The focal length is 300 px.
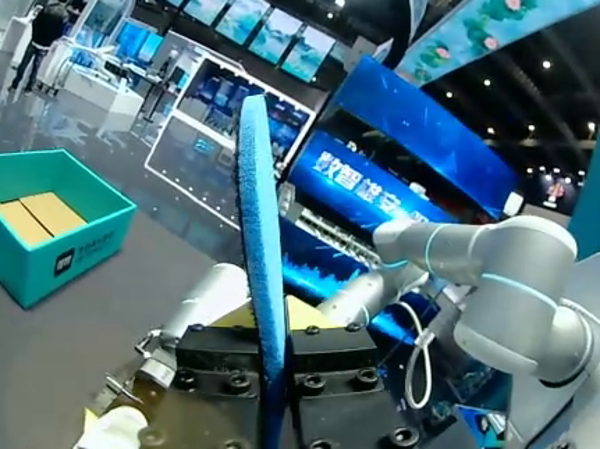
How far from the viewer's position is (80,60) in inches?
134.86

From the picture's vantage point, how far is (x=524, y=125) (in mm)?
4751

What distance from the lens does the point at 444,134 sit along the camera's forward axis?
202.6 centimetres

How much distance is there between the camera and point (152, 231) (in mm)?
863

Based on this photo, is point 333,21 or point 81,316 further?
point 333,21

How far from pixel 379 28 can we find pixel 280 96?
2564 mm

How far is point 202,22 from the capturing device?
5281 millimetres

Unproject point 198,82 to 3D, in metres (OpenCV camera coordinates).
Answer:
(-2.240, -3.083, 5.667)

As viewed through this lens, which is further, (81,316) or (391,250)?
(391,250)

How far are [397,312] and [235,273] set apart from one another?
2.240 metres

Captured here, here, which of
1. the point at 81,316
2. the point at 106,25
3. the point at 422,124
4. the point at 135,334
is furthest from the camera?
the point at 106,25

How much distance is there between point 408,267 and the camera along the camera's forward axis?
2.019 ft

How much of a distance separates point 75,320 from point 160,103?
6.390 m

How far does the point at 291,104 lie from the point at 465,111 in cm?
405.2

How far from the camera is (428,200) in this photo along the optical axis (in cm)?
227.0

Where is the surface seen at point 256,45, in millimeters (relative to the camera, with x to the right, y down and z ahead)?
(-940, -3941, 5596)

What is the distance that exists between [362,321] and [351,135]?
206.8cm

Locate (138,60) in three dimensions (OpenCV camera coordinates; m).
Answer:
(-3.642, -3.600, 5.137)

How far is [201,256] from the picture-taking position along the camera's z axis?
93.1 centimetres

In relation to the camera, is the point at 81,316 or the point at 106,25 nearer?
the point at 81,316

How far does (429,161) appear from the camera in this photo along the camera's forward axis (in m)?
2.091

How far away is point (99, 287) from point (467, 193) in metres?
2.463

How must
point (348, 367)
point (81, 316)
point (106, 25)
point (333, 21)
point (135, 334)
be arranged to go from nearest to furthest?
point (348, 367), point (81, 316), point (135, 334), point (106, 25), point (333, 21)
